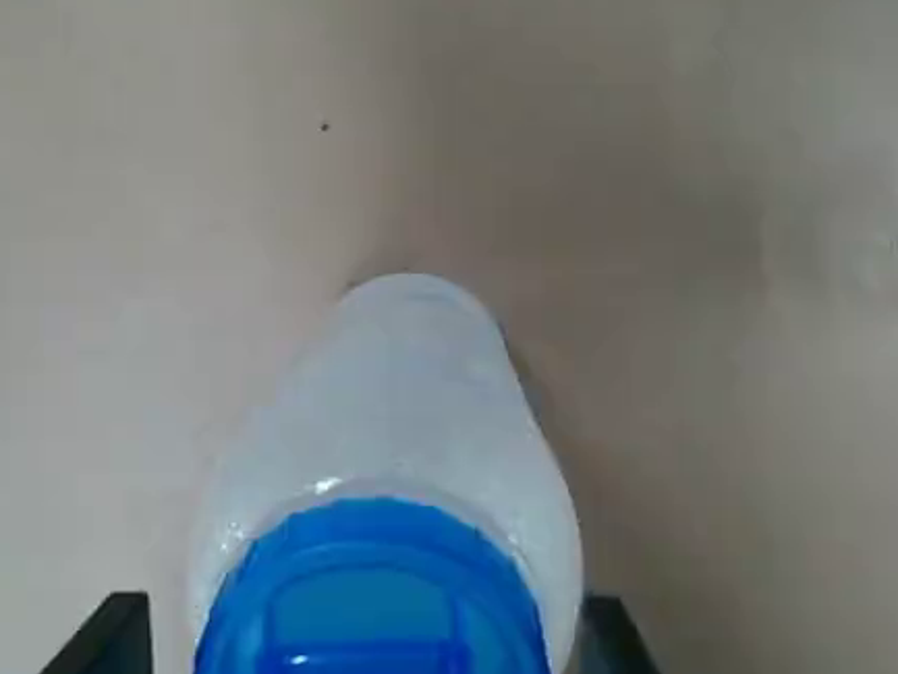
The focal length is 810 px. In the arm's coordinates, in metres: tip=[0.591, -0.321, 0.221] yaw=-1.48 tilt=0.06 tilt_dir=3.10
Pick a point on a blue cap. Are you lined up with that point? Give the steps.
Blue cap: at (368, 660)
Where the gripper would land: (369, 612)
Error right in the picture ≈ 0.002 m
Error up in the picture ≈ 0.010 m (measured in the arm's xy plane; from this camera angle, the point appears below the landing spot)
Picture right, in the arm's axes = (cos(yaw), sin(yaw)) = (cos(-1.48), sin(-1.48)) = (0.091, -0.996)
Picture up, in the arm's axes = (-sin(yaw), cos(yaw)) = (0.996, 0.091)
Move = error right × picture right + error up × picture up = 0.002 × (0.091, -0.996) + 0.010 × (0.996, 0.091) = (0.010, -0.001) m
New position = tip + move = (0.591, -0.321) + (0.010, -0.001) = (0.601, -0.322) m
Distance to move = √(0.010² + (-0.001)²) = 0.010 m
Lined up (within 0.02 m)? 0.010 < 0.02, so yes
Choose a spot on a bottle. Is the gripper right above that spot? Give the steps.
Bottle: at (393, 434)
Where the gripper would land: (369, 612)
Error right in the picture ≈ 0.004 m
Error up in the picture ≈ 0.033 m
Picture right, in the arm's axes = (cos(yaw), sin(yaw)) = (cos(-1.48), sin(-1.48)) = (0.091, -0.996)
Picture up, in the arm's axes = (-sin(yaw), cos(yaw)) = (0.996, 0.091)
Move = error right × picture right + error up × picture up = 0.004 × (0.091, -0.996) + 0.033 × (0.996, 0.091) = (0.033, -0.001) m
New position = tip + move = (0.591, -0.321) + (0.033, -0.001) = (0.624, -0.322) m
Distance to move = √(0.033² + (-0.001)²) = 0.033 m
Lined up (within 0.02 m)? 0.033 ≥ 0.02, so no
